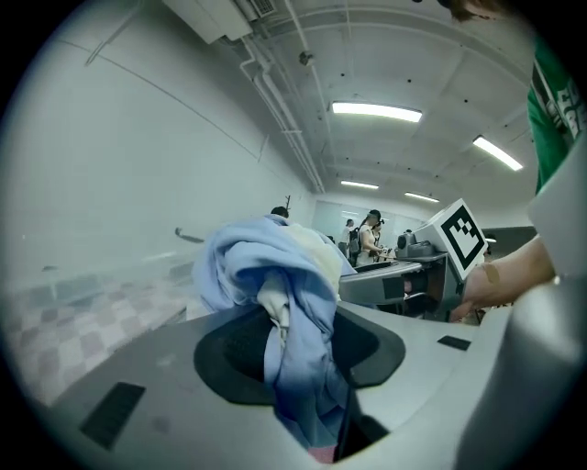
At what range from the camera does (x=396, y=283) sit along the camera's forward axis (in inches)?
4.60

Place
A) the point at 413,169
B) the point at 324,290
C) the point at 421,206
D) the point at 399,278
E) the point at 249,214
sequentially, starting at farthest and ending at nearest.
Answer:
the point at 421,206, the point at 413,169, the point at 249,214, the point at 399,278, the point at 324,290

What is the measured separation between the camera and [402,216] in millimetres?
4586

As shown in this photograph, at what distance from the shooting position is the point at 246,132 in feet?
6.003

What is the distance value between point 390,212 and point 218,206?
557.5 cm

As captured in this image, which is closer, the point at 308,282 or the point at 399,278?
the point at 308,282

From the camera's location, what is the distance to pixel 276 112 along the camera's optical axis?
1.700 meters

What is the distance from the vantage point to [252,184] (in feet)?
7.616

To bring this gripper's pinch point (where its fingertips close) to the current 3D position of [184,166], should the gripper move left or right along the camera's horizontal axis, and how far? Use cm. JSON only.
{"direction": "left", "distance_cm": 121.1}

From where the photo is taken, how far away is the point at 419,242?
14.5 cm

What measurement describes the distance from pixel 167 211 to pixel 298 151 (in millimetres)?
2648

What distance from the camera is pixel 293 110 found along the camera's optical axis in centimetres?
225.9

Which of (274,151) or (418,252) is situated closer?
(418,252)

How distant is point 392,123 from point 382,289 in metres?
3.723

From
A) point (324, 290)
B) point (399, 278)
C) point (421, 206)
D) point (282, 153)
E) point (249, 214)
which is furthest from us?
point (421, 206)

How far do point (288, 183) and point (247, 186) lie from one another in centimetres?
163.3

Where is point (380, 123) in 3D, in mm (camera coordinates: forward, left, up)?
(2277, -1833, 2435)

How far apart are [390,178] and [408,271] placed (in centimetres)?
592.5

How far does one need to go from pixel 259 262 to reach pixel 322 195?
5788mm

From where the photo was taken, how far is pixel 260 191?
8.495 feet

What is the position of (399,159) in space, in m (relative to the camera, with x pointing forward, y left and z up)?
(3.302, -3.094, 2.266)

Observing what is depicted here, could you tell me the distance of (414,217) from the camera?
4.433 m

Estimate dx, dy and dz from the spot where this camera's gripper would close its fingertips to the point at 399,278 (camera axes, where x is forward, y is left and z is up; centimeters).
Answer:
(0.7, -9.5, 0.9)

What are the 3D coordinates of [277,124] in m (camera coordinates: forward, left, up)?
(2.499, 0.403, 2.360)

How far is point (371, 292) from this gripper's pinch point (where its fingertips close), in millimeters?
68

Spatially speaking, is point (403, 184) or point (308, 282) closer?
point (308, 282)

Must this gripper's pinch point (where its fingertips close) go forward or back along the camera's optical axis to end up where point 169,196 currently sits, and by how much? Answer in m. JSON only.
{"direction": "forward", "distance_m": 0.995}
